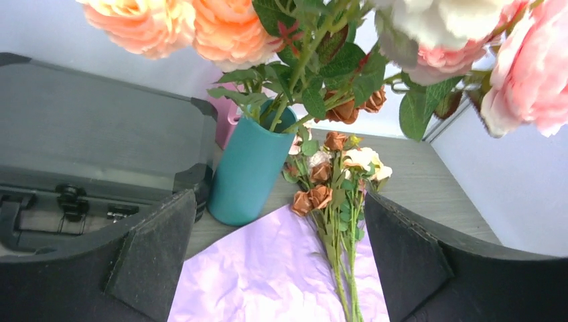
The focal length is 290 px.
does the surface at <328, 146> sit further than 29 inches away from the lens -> No.
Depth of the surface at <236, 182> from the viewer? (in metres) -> 0.412 metres.
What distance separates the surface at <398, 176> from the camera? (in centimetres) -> 75.8 centimetres.
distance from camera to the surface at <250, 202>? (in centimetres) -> 44.8 centimetres.
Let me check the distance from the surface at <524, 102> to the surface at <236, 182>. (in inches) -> 13.2 inches.
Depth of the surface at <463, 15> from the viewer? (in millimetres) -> 91 millimetres.
